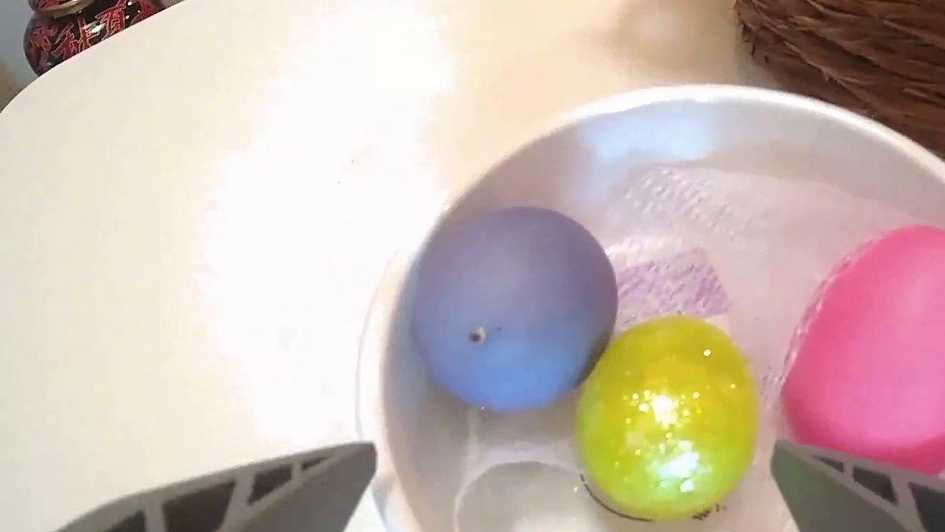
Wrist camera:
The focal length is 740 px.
**Question:** If the purple egg at column 511, row 322 and the glittery yellow-green egg at column 665, row 420 were swept leftward together in the camera's view, which of the glittery yellow-green egg at column 665, row 420 or the purple egg at column 511, row 322 would be at the back, liable to be bumped from behind?
**Answer:** the glittery yellow-green egg

**Question:** Leave the leftmost of the two items and take the other. Which one gets taken, the purple egg at column 511, row 322 or the glittery yellow-green egg at column 665, row 420?
**Answer:** the glittery yellow-green egg

